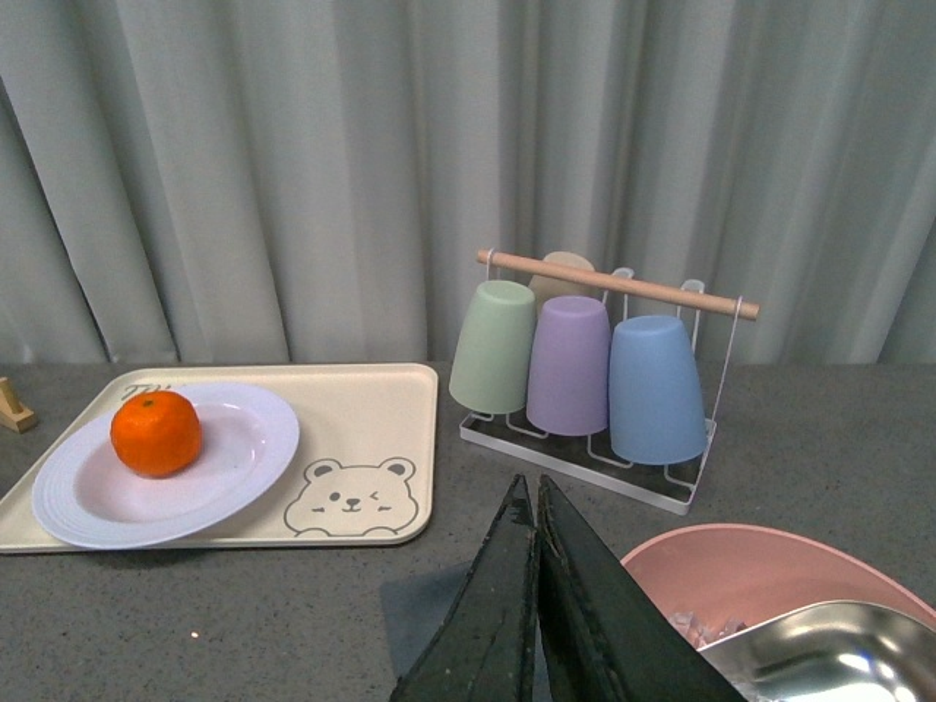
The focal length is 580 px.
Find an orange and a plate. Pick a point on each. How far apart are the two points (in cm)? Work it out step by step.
Orange: pixel (157, 427), depth ≈ 51.9 cm
Plate: pixel (92, 503), depth ≈ 49.7 cm
Difference across the image ≈ 7.7 cm
Depth difference = 51.9 − 49.7 = 2.2 cm
Distance = √(difference across the image² + depth difference²) = √(7.7² + 2.2²) = 8.0 cm
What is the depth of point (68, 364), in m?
0.747
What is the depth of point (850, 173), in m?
0.642
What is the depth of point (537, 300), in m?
0.559
